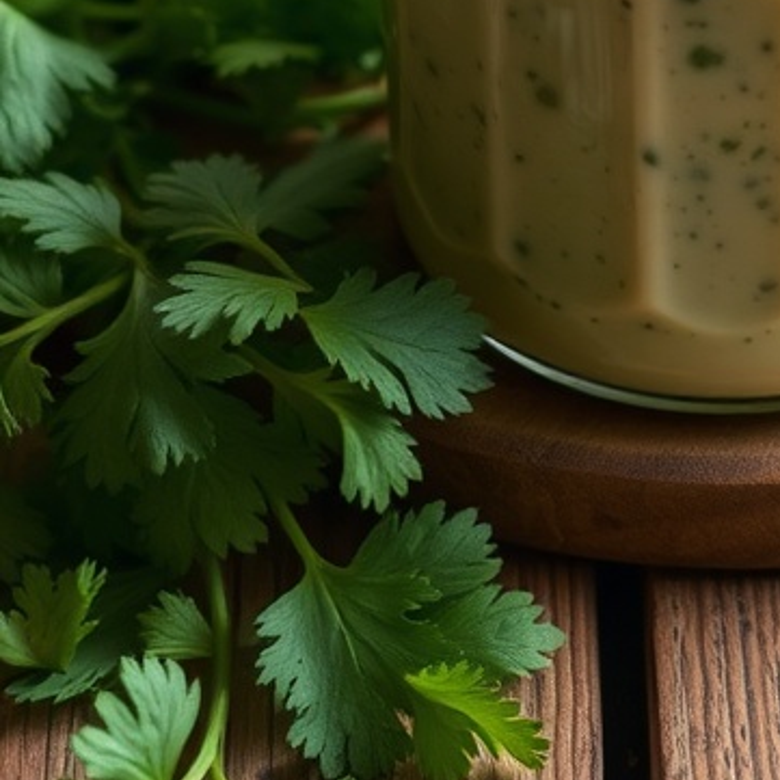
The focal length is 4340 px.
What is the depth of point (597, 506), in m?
0.452
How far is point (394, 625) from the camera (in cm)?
43.2
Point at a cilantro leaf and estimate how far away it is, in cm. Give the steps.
Location: (374, 640)
Edge pixels: (290, 742), (474, 534)
Size in pixels = sqrt((474 - 290)**2 + (742 - 534)**2) = 278 px
Real size ~ 2.8 cm
Depth = focal length * real size / size in pixels = 4340 * 2.8 / 278 = 43.7 cm
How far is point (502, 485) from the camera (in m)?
0.455
